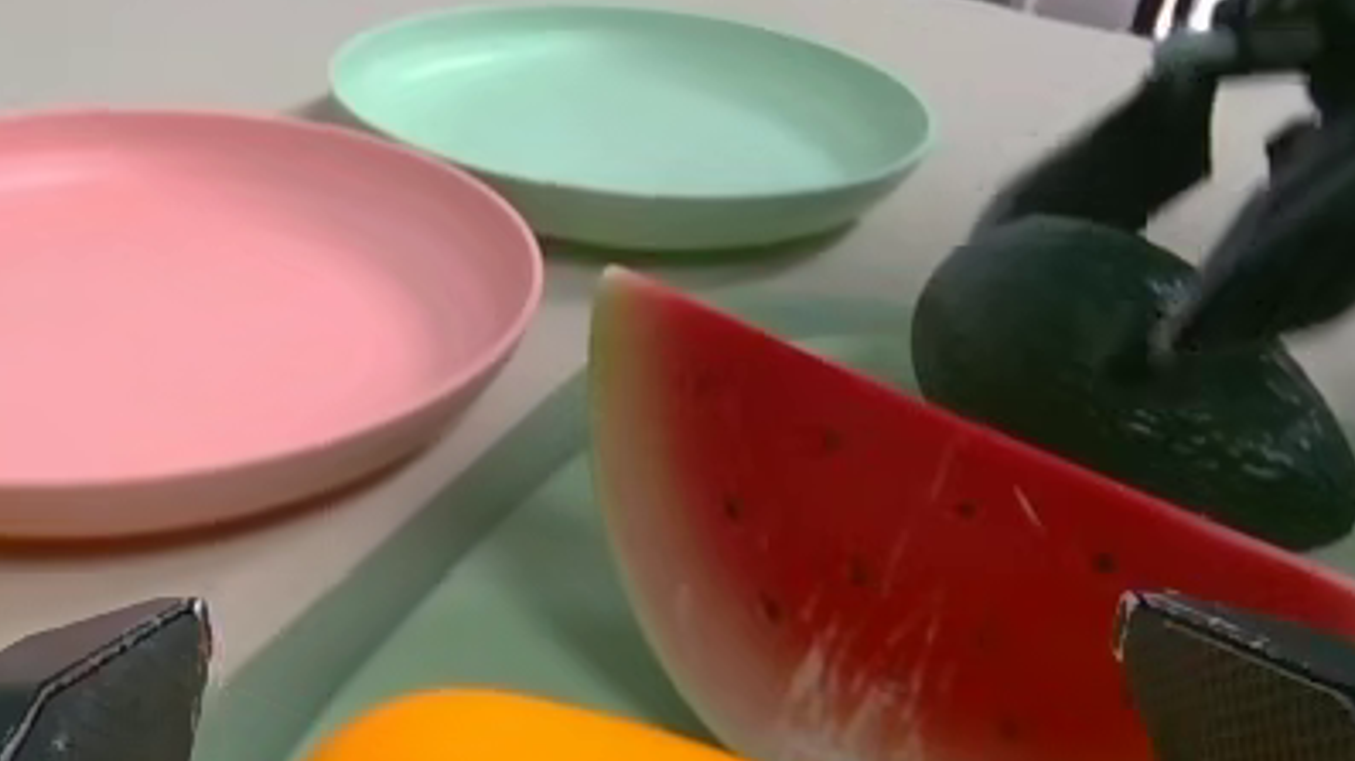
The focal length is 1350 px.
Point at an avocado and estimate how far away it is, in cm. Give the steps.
Pixel: (1029, 329)
Endpoints: (937, 277), (1348, 451)
Apparent span = sqrt((1348 - 937)**2 + (451 - 277)**2) = 446 px
True span ~ 8.3 cm
Depth = focal length * true span / apparent span = 1350 * 8.3 / 446 = 25.1 cm
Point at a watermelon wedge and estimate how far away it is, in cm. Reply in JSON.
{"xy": [875, 585], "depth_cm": 20.0}
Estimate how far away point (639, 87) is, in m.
0.497
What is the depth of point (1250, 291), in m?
0.226
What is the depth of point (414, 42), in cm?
47.5
